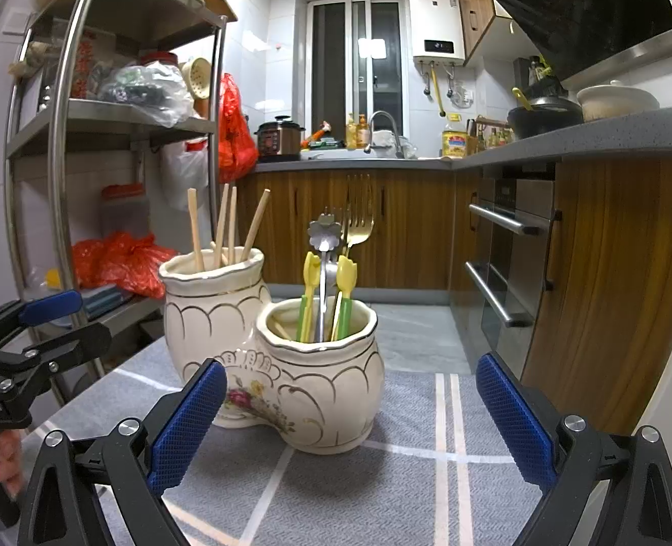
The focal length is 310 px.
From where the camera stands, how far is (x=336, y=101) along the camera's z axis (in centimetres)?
206.1

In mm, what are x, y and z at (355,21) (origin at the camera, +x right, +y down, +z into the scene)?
(117, -1938, 1827)

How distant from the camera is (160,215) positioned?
1.077 meters

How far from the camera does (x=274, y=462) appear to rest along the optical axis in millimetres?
192

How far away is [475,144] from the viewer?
164.0cm

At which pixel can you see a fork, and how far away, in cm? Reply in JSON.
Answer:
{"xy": [359, 231], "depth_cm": 25.2}

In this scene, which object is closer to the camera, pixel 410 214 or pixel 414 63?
pixel 410 214

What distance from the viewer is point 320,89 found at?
6.743ft

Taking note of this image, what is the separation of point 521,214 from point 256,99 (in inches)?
71.60

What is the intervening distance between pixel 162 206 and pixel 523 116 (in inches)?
53.53

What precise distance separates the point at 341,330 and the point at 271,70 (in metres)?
2.205

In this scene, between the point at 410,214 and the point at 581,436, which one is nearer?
the point at 581,436

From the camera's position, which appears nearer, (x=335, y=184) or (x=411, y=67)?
(x=335, y=184)

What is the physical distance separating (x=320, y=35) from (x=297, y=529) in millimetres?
2668

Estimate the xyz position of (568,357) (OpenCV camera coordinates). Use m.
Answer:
(0.373, 0.139, 0.390)

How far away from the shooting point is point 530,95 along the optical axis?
1293mm

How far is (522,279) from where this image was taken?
24.57 inches

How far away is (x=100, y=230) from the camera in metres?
0.774
